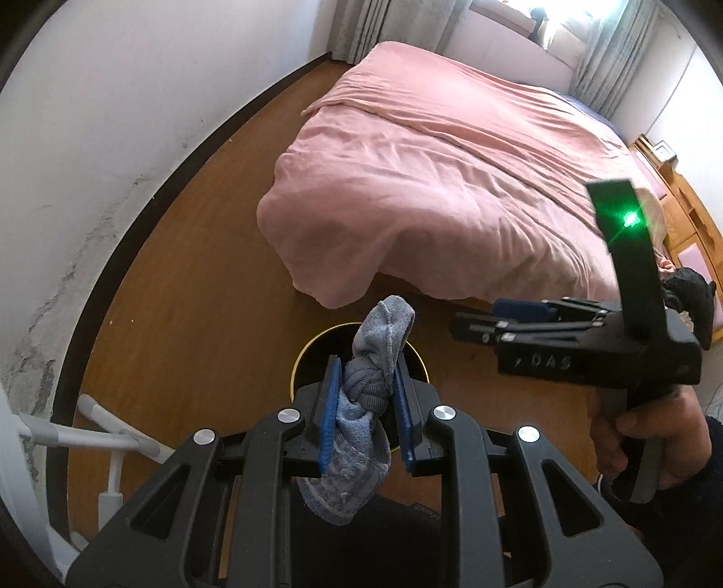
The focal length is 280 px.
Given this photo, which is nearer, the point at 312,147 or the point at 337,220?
the point at 337,220

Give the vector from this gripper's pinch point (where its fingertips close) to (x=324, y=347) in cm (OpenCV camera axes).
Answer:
(-7.1, 6.5, 37.8)

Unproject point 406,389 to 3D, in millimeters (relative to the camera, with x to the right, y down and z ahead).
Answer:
(14, 32, 88)

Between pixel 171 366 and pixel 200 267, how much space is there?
0.994 ft

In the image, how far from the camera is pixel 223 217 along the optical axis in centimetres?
82.7

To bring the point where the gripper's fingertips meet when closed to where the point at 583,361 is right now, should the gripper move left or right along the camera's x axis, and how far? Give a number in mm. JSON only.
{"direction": "right", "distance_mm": 96}

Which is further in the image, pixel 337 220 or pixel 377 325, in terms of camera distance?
pixel 337 220

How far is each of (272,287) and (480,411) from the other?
691 mm

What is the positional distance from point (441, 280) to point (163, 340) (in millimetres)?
705

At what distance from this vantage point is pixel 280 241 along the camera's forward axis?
0.42 m

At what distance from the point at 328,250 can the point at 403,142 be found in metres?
0.30

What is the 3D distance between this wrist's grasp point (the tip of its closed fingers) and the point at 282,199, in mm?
327

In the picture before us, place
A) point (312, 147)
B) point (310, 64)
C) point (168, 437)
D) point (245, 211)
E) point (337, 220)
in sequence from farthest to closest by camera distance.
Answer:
point (310, 64) → point (245, 211) → point (168, 437) → point (312, 147) → point (337, 220)

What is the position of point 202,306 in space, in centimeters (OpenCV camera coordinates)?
(-44.0, 3.5, 67.3)

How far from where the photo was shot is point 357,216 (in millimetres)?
377

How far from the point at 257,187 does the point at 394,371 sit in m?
1.00

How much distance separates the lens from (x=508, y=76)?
1695mm

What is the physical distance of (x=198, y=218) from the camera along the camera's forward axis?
2.638ft

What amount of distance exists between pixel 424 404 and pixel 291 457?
44 millimetres

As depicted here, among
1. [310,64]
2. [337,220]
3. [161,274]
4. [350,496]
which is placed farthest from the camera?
[310,64]

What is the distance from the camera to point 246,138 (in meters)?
1.07

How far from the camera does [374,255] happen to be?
408mm

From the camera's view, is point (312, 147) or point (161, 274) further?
point (161, 274)

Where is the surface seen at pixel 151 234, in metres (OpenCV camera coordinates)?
(-0.720, -0.201, 0.730)

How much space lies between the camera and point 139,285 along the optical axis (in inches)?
25.39

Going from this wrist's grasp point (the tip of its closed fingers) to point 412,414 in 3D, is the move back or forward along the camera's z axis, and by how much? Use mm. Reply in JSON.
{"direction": "back", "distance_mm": 53}

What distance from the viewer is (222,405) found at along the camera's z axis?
57.2cm
